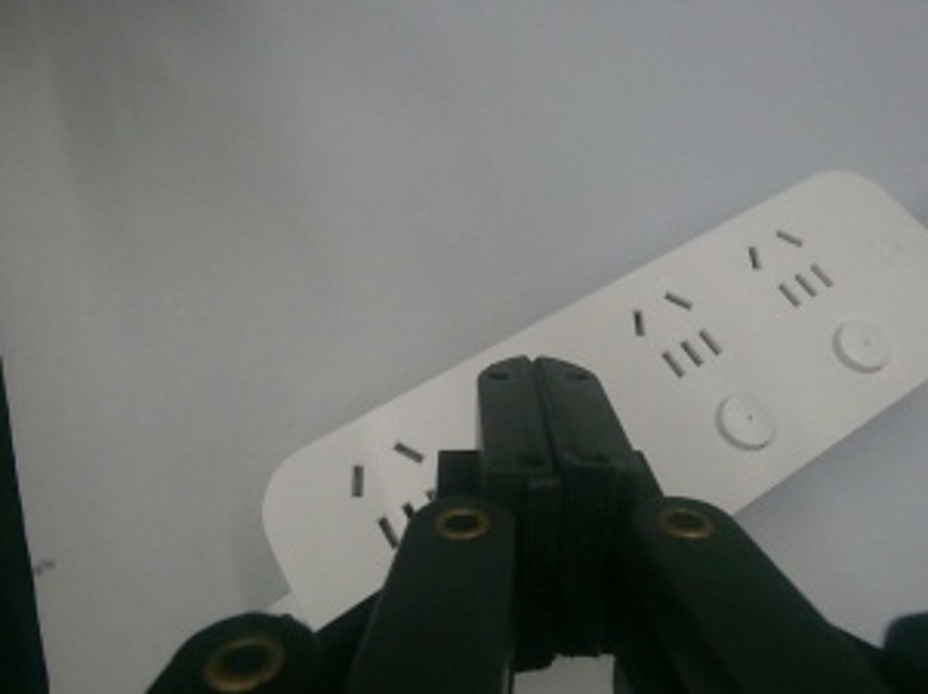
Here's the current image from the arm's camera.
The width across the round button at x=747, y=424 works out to 1.4cm.
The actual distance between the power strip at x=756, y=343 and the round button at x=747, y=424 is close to 2.4cm.
